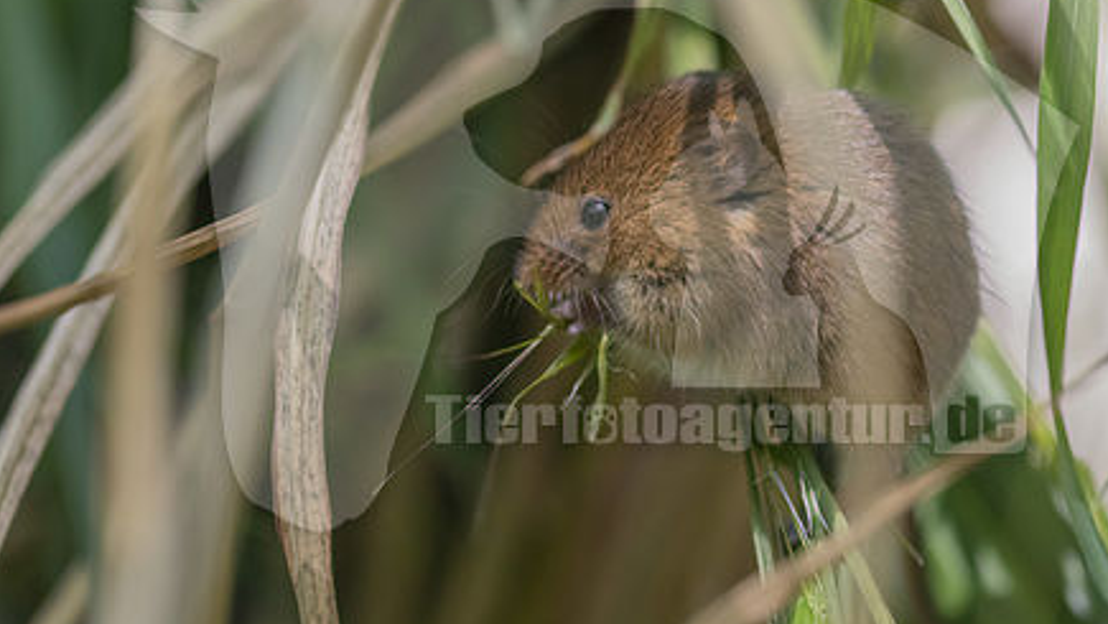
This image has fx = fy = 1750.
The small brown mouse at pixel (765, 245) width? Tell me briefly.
It's about 0.034 m across.
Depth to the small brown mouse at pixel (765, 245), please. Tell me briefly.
The depth is 0.203 m.
